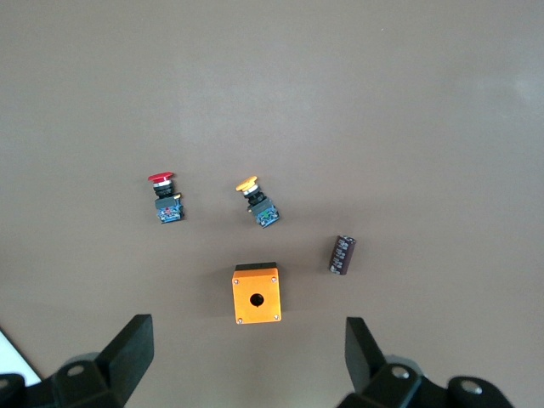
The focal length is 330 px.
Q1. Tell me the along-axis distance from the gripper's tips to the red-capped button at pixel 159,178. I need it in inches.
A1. 14.3

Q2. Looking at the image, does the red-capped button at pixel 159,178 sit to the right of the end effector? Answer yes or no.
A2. no

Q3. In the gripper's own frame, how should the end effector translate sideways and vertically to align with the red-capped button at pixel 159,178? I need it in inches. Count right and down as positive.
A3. -6.5, -2.4

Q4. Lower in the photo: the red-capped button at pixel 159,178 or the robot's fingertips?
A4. the robot's fingertips

